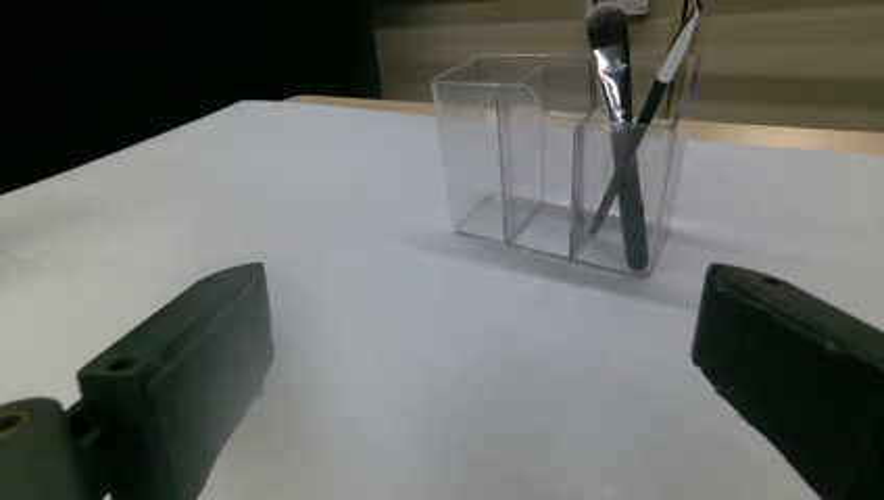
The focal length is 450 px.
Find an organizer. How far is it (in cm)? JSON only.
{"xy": [528, 136], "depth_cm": 23.3}
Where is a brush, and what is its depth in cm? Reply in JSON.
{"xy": [603, 34], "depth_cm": 23.9}
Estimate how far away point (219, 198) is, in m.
0.400
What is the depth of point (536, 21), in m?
1.420
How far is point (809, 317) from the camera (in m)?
0.068
